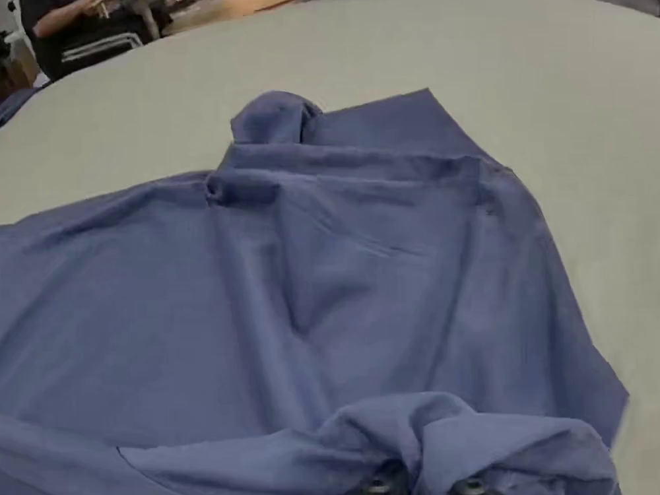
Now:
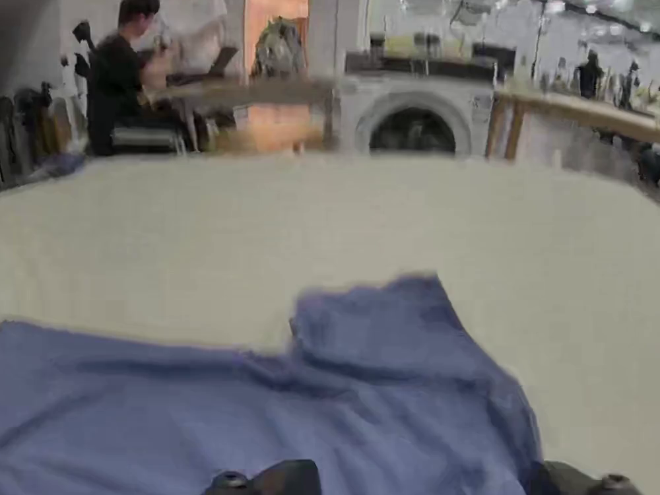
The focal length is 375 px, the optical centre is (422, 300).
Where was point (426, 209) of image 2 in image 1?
[416, 47]
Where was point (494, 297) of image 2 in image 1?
[529, 174]
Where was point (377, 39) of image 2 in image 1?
out of view
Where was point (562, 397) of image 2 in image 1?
[652, 372]
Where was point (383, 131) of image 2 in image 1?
out of view
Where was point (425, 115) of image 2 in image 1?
out of view
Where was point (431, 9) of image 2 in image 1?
out of view
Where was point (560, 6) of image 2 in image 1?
out of view
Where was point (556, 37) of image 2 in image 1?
out of view
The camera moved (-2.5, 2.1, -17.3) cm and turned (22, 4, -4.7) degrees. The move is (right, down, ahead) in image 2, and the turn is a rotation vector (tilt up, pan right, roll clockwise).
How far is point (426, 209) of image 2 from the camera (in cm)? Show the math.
In image 1: (416, 47)
Lens distortion: too large to triangulate
Depth by eye ≈ 64.7 cm
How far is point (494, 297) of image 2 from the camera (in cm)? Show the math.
In image 1: (529, 174)
Lens distortion: too large to triangulate
Depth by eye ≈ 44.6 cm
